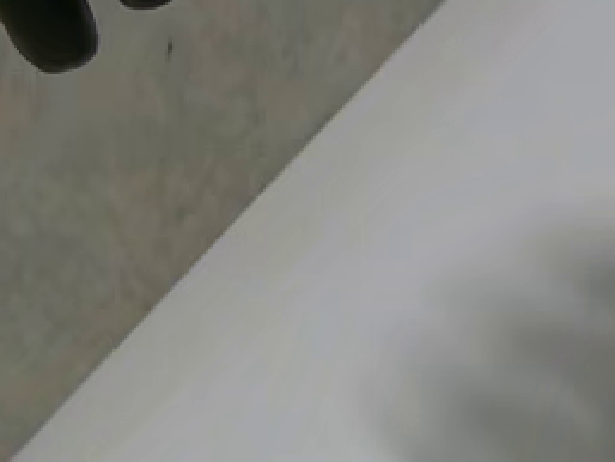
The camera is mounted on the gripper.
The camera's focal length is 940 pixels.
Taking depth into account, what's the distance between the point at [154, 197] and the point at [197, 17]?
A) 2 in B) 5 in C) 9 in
B
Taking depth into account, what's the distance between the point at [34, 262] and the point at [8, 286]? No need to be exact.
1 in
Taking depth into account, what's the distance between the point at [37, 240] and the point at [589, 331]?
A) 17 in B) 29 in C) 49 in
A
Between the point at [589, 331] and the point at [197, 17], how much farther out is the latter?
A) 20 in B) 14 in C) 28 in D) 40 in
B
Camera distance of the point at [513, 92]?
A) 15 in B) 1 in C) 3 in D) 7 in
A
